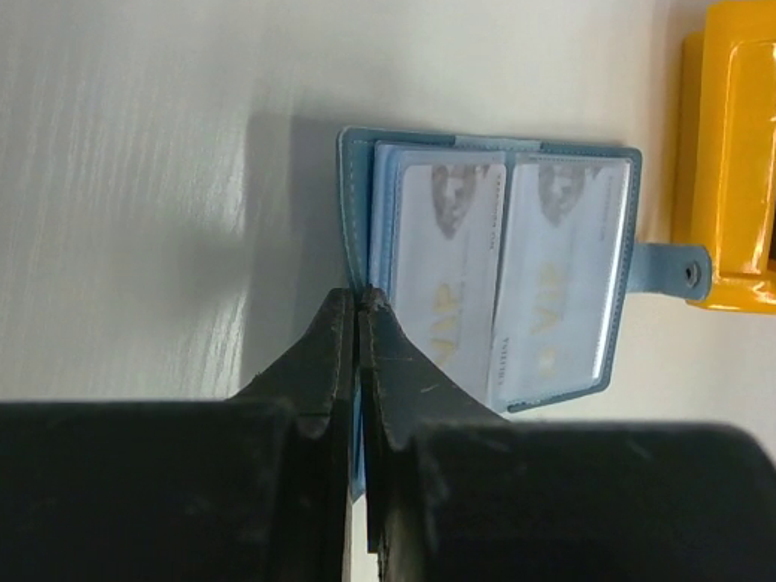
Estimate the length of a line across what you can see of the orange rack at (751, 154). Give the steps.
Actual span ≈ 11.8 cm
Opposite edges: (747, 0), (747, 312)
Span in the image = 312 - 0 = 312 px
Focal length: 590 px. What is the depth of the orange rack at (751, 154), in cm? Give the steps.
Depth = focal length * actual span / span in the image = 590 * 11.8 / 312 = 22.3 cm
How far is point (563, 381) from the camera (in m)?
0.222
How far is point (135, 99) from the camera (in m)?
0.139
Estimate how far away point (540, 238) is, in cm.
19.9
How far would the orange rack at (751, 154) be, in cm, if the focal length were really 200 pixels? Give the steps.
Depth = focal length * actual span / span in the image = 200 * 11.8 / 312 = 7.6 cm
